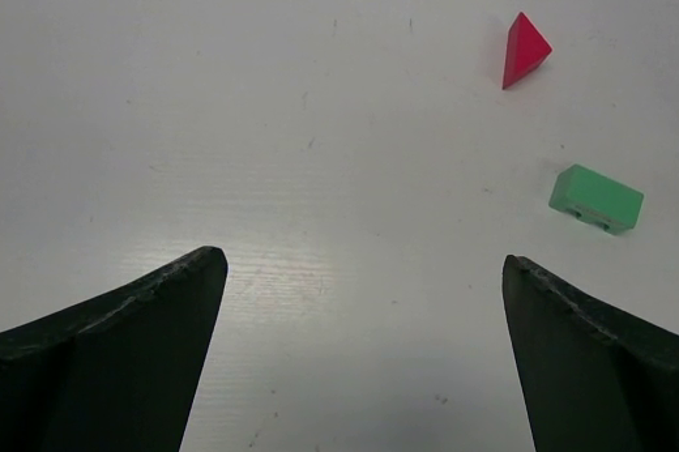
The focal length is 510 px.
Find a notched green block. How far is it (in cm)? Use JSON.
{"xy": [588, 195], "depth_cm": 38.3}
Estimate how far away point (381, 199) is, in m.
0.392
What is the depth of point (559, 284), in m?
0.117
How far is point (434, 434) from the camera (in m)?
0.358
